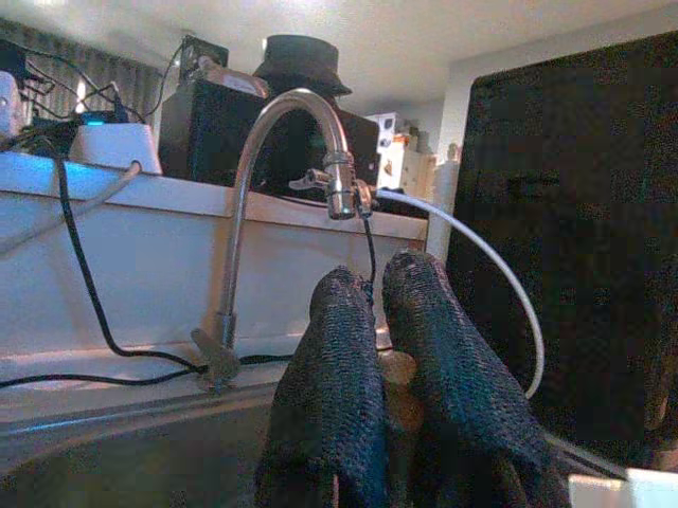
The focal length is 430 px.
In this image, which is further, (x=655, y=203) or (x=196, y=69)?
(x=196, y=69)

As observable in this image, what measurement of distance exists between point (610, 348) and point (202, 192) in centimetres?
49.0

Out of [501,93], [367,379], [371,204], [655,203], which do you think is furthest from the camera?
[501,93]

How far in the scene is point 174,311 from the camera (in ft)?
1.702

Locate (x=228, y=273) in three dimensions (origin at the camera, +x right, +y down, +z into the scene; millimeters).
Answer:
(-133, 19, 504)

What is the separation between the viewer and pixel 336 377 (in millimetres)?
62

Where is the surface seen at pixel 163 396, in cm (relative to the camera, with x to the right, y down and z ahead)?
(-19.8, 15.4, 47.9)

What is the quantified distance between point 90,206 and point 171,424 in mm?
233

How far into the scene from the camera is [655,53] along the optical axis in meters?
0.443

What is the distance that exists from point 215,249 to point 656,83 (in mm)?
519

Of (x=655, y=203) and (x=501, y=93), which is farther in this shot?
(x=501, y=93)

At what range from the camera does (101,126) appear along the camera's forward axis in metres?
0.414

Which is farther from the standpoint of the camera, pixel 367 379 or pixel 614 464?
pixel 614 464

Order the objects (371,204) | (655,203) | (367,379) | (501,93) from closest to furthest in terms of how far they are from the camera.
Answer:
(367,379)
(371,204)
(655,203)
(501,93)

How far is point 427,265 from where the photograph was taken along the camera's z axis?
8.9cm

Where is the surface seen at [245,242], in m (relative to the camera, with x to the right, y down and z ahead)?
(-0.127, -0.019, 0.566)

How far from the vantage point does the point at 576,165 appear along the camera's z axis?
19.69 inches

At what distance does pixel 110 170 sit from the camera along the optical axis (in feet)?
1.393

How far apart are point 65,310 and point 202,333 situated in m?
0.143

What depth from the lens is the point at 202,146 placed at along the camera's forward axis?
0.602 meters

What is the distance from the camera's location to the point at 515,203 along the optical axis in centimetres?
56.1

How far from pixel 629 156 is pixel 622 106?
0.186ft

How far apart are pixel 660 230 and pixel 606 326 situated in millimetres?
116
